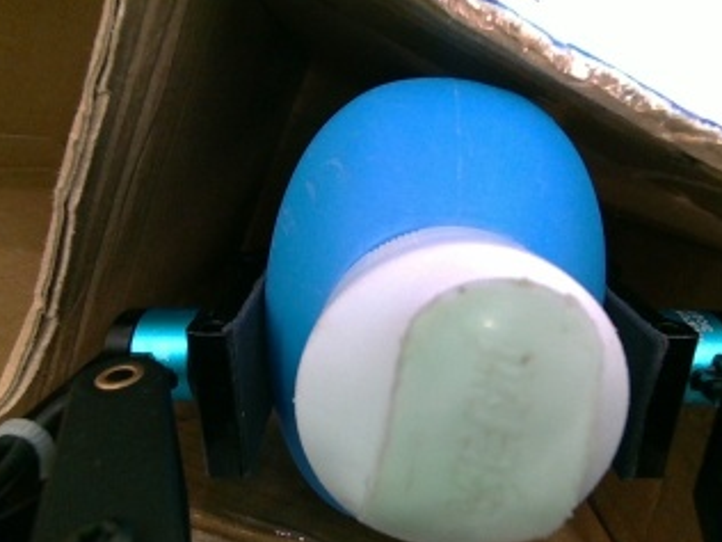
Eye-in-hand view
At what distance from the camera does the spot at pixel (188, 378) appear?
[a] 0.05 m
[b] 0.08 m

b

distance from camera to the white cap at (462, 385)?
[a] 0.22 m
[b] 0.11 m
[c] 0.06 m

c

The spot at pixel (414, 511) — depth?
[a] 0.06 m
[b] 0.01 m
[c] 0.03 m
[d] 0.02 m

a

Is the spot at pixel (512, 316) or the spot at pixel (720, 357) the nearer one?
[a] the spot at pixel (720, 357)
[b] the spot at pixel (512, 316)

b

Looking at this photo, what's the depth of the spot at pixel (234, 401)?
[a] 0.08 m
[b] 0.17 m

a

Find the depth of the spot at pixel (97, 293).
[a] 0.08 m
[b] 0.04 m

a

